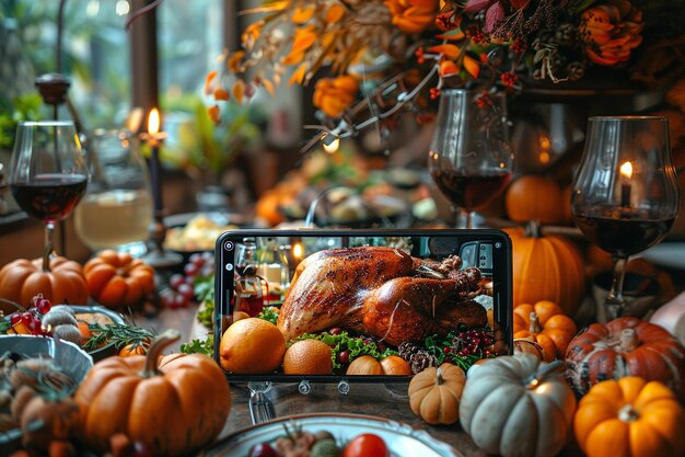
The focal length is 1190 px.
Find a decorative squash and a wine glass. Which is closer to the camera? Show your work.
Decorative squash: pixel (625, 355), depth ~ 75.8 cm
Wine glass: pixel (624, 193), depth ~ 87.1 cm
Compare the depths: 75.8 < 87.1
Closer to the camera: decorative squash
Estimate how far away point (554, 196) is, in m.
1.036
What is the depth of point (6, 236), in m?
1.087
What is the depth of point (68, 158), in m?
0.956
